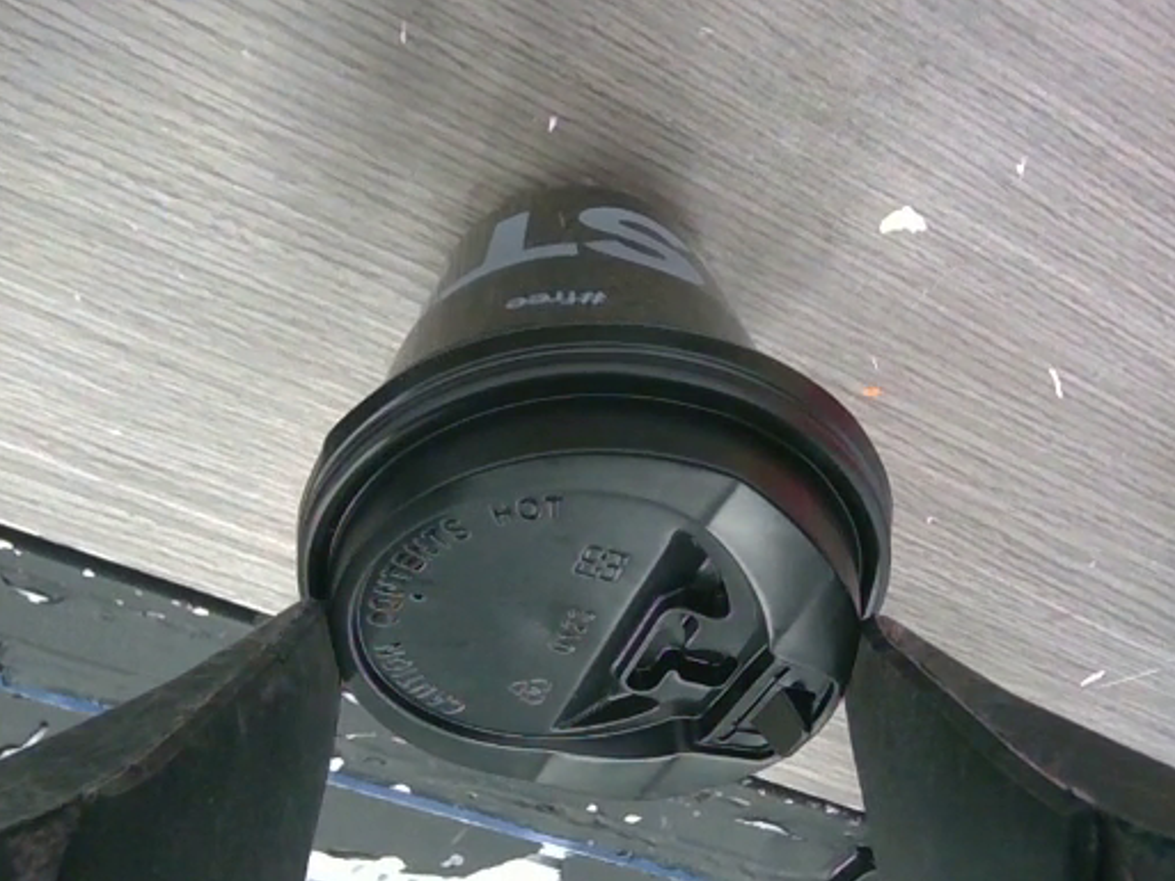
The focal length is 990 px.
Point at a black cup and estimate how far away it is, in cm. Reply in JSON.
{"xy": [594, 504], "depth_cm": 12.6}
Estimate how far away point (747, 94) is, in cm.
20.9
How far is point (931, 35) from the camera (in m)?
0.20
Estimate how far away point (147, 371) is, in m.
0.25
